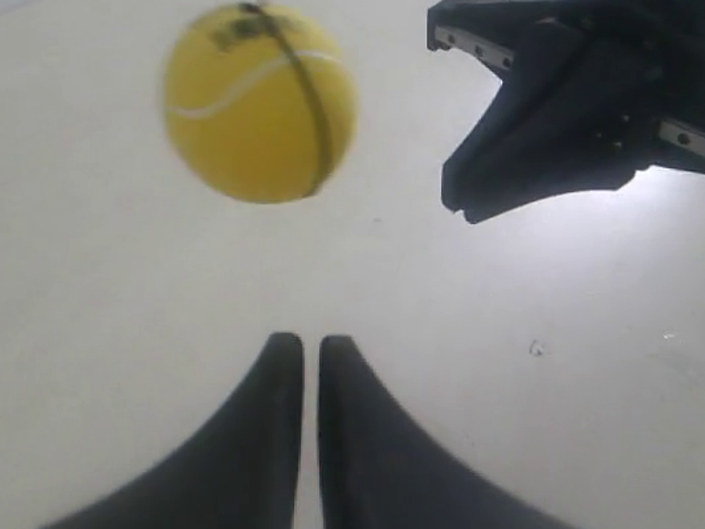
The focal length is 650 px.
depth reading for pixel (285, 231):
408mm
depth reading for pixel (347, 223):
424mm
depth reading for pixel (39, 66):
493mm
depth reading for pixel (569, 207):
476mm
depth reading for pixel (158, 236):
386mm
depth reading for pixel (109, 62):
514mm
